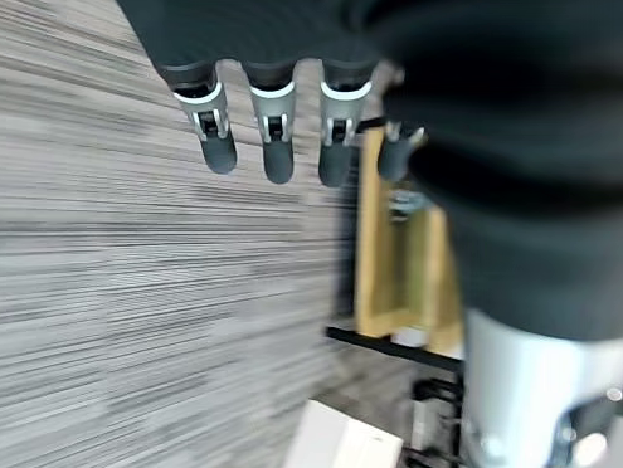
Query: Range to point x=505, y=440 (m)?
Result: approx. 0.072 metres
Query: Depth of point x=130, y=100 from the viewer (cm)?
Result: approx. 66.4 centimetres
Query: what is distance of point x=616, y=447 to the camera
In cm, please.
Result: approx. 128.8 centimetres
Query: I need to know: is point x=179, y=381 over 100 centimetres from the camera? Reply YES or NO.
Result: NO
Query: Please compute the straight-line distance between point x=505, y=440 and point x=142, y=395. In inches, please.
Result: approx. 30.1 inches
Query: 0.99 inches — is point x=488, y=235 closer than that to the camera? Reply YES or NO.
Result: NO
